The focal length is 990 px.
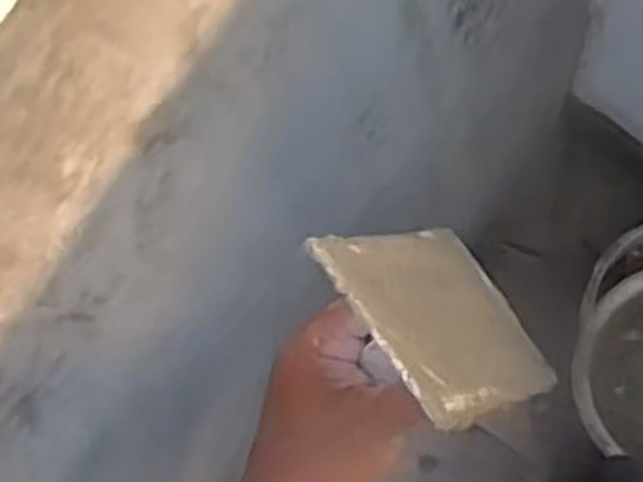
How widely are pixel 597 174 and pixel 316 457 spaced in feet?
4.561

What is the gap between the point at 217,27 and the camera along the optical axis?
44.1 cm

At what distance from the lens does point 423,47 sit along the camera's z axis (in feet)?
2.359

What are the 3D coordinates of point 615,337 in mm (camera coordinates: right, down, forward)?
(399, 131, 1309)

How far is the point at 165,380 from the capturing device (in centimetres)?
66.0

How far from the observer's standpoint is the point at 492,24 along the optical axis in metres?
0.863

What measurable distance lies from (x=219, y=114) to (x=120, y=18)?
0.126 meters

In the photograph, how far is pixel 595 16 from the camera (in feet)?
4.212

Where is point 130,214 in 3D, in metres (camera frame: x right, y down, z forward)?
(-0.089, -0.011, 0.482)

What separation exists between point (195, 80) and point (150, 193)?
0.062m

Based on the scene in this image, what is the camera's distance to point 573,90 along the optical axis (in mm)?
1559

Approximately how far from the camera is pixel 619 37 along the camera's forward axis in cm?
149.4

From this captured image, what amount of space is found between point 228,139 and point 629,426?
94.5 centimetres

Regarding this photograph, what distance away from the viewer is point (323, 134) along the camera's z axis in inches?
26.21

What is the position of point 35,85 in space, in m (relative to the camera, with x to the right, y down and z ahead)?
(-0.095, -0.052, 0.355)

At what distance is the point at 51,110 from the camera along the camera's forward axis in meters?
0.372
